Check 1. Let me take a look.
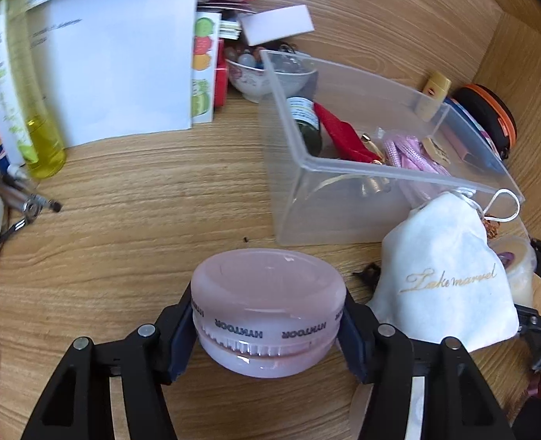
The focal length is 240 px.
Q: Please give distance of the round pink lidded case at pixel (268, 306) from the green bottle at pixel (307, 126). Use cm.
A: 13.7 centimetres.
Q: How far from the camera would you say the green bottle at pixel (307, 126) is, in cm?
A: 16.4 centimetres.
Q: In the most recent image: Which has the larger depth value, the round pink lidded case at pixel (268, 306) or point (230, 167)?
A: Point (230, 167).
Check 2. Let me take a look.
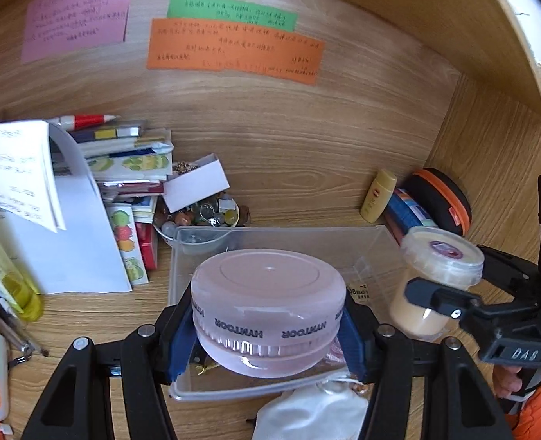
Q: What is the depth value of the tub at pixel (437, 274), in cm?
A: 11.9 centimetres.
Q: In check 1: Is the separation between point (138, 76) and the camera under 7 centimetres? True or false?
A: False.
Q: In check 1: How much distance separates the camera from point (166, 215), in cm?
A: 14.8 centimetres.
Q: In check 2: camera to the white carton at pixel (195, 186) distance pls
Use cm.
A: 24.3 centimetres.
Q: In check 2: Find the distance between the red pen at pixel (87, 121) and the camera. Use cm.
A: 18.1 centimetres.
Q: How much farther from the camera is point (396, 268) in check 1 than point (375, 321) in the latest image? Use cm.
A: 2.7 centimetres.
